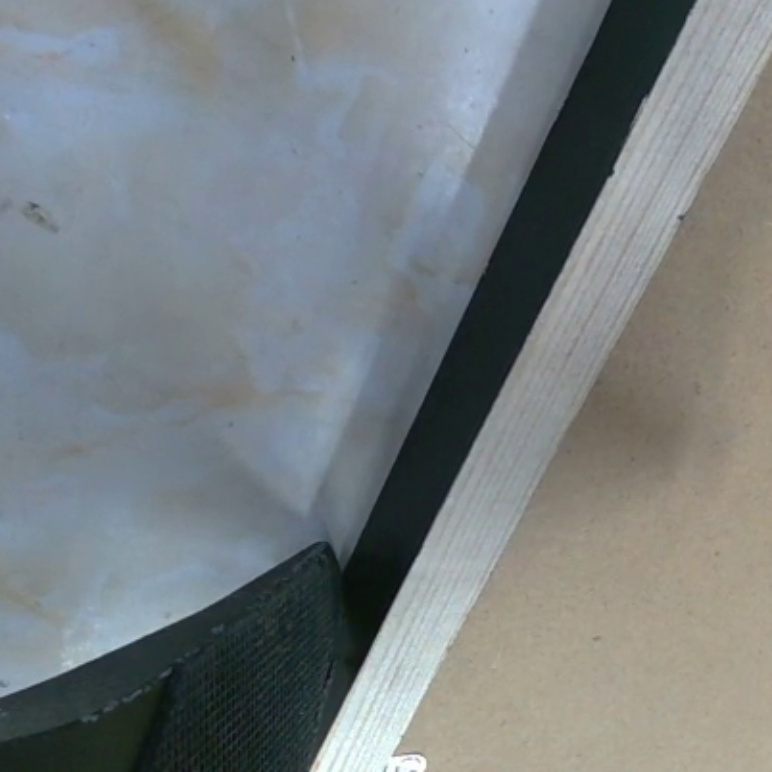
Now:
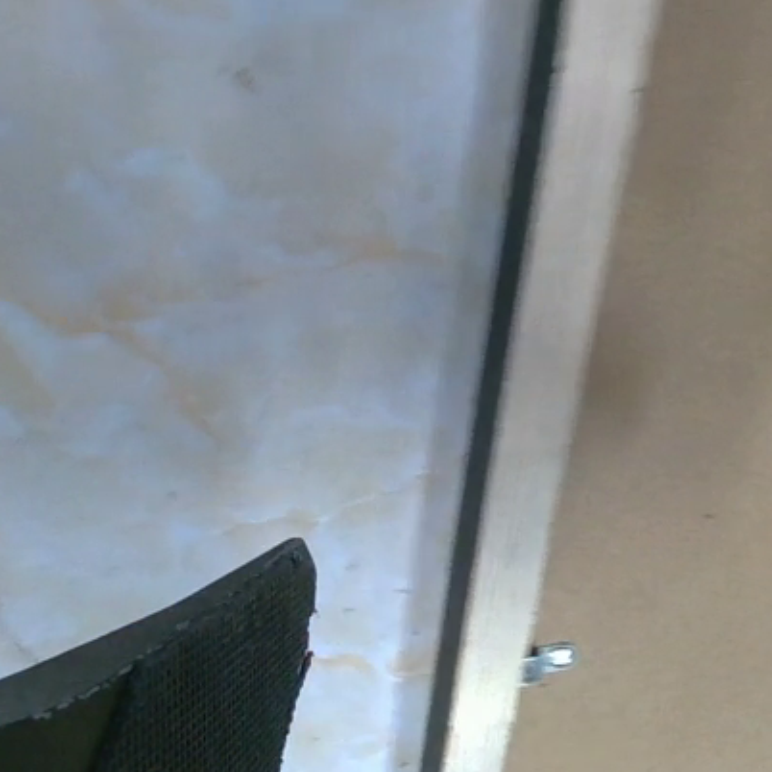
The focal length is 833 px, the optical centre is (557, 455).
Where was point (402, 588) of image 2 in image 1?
hidden
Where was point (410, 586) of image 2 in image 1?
hidden
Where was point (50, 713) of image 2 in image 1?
on the gripper
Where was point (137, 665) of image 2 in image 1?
on the gripper
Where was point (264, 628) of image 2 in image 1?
on the gripper
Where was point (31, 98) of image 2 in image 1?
out of view
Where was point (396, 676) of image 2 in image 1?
out of view
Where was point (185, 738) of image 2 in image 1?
on the gripper
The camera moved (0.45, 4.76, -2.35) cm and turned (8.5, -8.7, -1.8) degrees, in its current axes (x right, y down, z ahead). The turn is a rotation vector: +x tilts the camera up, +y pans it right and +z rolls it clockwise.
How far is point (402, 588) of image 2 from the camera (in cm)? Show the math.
In image 1: hidden, so can't triangulate
Depth by eye ≈ 18.8 cm
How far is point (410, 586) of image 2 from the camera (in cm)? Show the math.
In image 1: hidden, so can't triangulate
Depth by eye ≈ 18.8 cm
